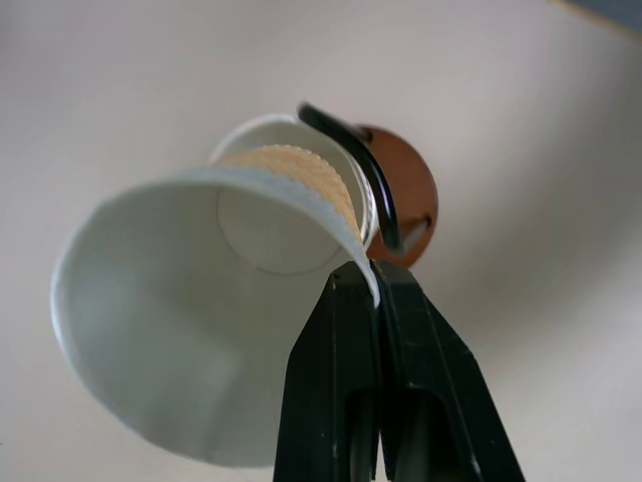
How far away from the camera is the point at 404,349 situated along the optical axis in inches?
2.45

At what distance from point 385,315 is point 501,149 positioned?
210 millimetres

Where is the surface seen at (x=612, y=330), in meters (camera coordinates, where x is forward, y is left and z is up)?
(0.241, -0.181, -0.055)

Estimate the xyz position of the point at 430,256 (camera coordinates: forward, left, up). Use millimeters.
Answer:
(262, -73, -9)

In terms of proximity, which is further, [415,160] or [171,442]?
[415,160]

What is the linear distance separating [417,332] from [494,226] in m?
0.208

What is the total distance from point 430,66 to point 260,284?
17.8cm

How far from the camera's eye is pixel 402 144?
0.806ft

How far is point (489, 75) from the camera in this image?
0.770ft

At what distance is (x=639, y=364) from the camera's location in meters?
0.240

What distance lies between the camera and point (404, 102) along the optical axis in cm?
24.8

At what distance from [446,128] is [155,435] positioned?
228 millimetres

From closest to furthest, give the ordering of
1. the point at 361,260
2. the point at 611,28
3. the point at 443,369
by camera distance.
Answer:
the point at 443,369 < the point at 361,260 < the point at 611,28

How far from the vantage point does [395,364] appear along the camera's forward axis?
2.40 inches

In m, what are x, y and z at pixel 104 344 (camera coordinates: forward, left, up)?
(0.082, 0.045, -0.021)

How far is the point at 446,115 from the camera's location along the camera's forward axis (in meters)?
0.244

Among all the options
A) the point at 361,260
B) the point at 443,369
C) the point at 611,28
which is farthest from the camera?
the point at 611,28

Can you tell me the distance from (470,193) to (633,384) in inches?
6.16

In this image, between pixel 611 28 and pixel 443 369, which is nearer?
pixel 443 369

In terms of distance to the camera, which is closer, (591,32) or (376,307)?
(376,307)

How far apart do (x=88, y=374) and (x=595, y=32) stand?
0.283m

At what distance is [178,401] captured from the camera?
0.088 m

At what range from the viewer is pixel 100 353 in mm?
81
